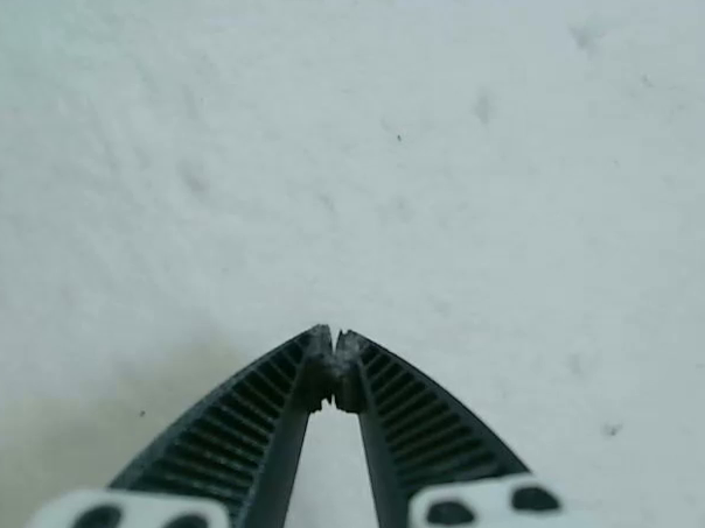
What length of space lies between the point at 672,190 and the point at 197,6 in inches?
9.45

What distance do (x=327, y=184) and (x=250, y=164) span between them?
0.110 feet

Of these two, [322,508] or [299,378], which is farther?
[322,508]

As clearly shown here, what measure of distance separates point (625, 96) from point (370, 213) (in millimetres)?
149

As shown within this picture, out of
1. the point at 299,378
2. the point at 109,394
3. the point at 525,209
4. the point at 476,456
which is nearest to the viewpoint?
the point at 476,456

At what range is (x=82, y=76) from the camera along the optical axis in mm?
219

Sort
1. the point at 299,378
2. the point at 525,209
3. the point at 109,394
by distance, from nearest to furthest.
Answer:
the point at 299,378
the point at 109,394
the point at 525,209

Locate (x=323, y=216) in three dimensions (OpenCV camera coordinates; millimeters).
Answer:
(-12, -20, 224)

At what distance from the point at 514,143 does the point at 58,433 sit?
0.22 meters

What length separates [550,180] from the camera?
0.25 meters

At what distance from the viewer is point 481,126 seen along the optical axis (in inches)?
9.77

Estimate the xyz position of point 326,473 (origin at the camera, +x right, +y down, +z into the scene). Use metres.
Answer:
(-0.010, 0.080, 0.203)

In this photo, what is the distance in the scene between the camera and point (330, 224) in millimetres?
224

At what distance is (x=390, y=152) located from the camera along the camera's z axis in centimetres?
23.6

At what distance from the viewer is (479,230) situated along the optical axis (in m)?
0.24

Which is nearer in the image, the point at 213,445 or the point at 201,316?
the point at 213,445

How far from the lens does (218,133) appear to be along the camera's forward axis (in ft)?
0.73

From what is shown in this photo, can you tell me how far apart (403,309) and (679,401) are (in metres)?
0.13

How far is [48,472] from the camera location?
7.27 inches

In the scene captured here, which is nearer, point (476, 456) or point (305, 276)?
point (476, 456)

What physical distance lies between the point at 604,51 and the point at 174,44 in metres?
0.21

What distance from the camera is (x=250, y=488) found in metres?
0.09

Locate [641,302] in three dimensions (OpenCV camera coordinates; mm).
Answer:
(133, 18, 245)
